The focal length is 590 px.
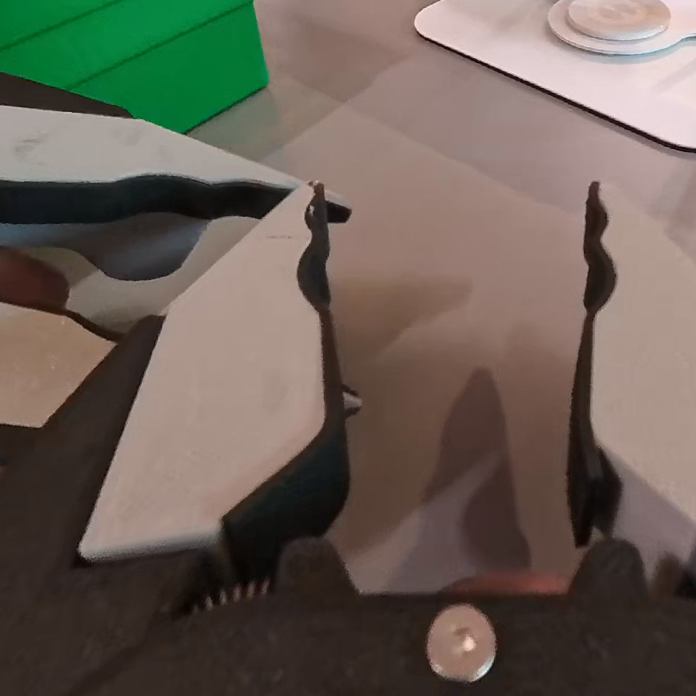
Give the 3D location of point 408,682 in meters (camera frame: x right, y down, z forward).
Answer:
(0.006, 0.026, 0.053)

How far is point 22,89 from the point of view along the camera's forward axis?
6.33 inches

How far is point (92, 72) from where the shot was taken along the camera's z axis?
0.266 meters

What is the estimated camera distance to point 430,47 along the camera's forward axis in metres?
0.334

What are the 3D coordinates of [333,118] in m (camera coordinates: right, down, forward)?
(-0.006, -0.128, 0.306)

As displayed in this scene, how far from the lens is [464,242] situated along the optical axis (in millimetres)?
237

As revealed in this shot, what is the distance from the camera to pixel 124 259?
0.197m

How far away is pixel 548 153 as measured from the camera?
0.258 meters

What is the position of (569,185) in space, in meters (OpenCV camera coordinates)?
(0.102, -0.076, 0.245)

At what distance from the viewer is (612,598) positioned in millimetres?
54

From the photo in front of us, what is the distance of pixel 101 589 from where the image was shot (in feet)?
0.224

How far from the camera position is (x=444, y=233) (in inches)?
9.56
